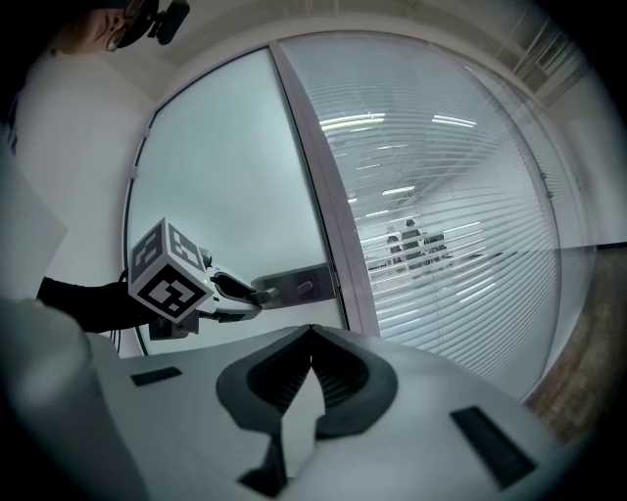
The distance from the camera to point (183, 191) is 362 mm.
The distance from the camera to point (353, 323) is 262 mm.
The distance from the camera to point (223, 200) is 340 mm.
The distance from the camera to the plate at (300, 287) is 287 mm.
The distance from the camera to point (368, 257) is 281 mm.
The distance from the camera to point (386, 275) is 276 mm.
